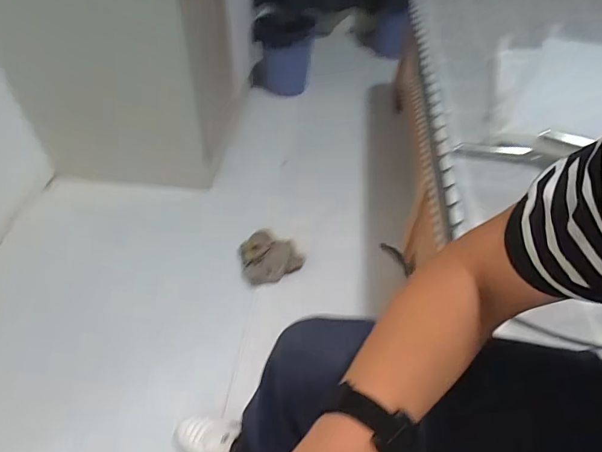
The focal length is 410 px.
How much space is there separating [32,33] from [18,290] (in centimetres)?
80.4

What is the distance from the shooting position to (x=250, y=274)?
1.044m

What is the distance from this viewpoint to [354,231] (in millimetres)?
2046

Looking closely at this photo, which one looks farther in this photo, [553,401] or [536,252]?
[553,401]

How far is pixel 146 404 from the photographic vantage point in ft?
5.017

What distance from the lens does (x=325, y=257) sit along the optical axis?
2.121 meters

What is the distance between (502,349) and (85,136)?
5.470 feet

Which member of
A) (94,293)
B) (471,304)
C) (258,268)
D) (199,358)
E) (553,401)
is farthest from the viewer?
(199,358)

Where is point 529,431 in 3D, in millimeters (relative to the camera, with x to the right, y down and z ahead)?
(217, 197, 391)

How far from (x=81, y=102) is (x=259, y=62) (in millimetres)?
850

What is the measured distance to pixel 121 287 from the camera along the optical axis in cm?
156.2

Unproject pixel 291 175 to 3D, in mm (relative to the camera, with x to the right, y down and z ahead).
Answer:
(-46, -217, 1797)

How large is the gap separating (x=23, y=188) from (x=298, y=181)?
1365 millimetres

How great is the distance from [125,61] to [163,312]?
984 millimetres

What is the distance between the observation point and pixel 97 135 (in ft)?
5.245

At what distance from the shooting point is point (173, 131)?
1529 mm

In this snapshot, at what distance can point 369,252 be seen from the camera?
2133mm

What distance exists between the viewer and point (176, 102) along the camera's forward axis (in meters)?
1.369

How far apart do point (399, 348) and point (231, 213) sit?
160.6cm

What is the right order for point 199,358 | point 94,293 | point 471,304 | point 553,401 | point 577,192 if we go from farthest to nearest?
point 199,358 > point 94,293 > point 553,401 > point 471,304 > point 577,192

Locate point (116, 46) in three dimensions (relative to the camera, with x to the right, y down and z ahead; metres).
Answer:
(-0.519, -0.498, 1.139)

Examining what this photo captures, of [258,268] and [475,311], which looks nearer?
[475,311]
